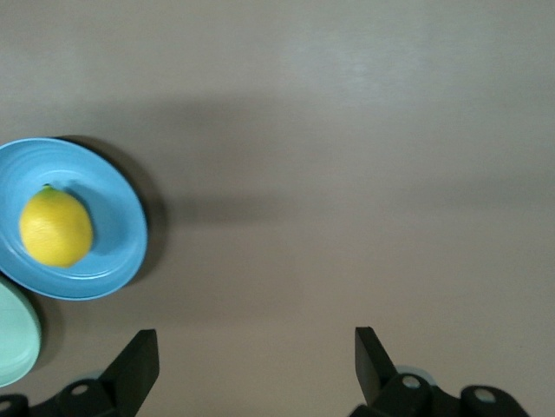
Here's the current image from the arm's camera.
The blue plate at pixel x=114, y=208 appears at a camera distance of thirty-eight centimetres.
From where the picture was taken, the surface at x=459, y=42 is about thirty-three centimetres away.
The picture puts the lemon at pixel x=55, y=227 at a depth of thirty-four centimetres.
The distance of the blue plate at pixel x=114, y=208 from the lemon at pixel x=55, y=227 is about six centimetres.
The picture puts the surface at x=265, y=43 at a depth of thirty-three centimetres.
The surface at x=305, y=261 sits forty-two centimetres from the camera.
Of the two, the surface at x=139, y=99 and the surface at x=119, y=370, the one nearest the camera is the surface at x=119, y=370.
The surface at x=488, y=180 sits thirty-eight centimetres from the camera.
